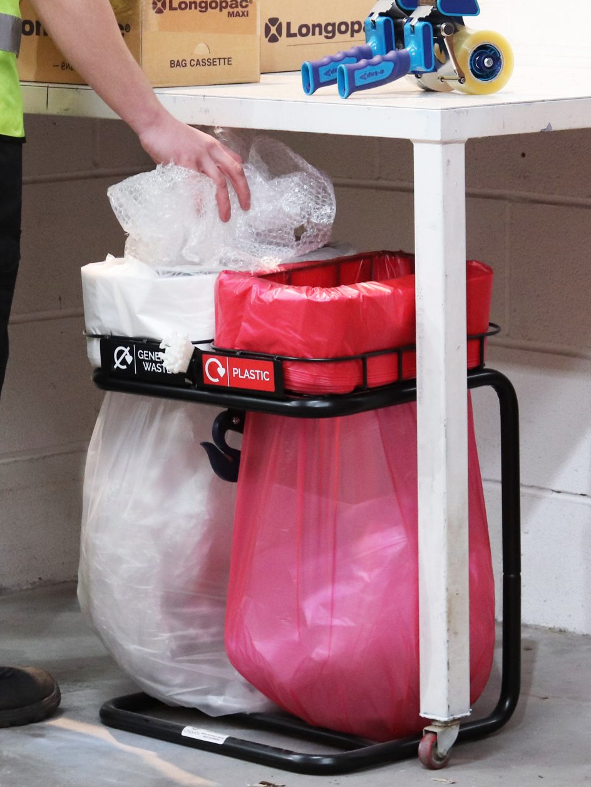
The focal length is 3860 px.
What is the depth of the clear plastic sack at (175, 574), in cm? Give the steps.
Endpoints: (130, 395), (185, 706)
Actual size ≈ 37.3 cm
Size in the image = √((185 − 130)² + (706 − 395)²) = 316 px
Distance from the camera = focal length × actual size ÷ size in the image = 3860 × 37.3 ÷ 316 = 455.6 cm
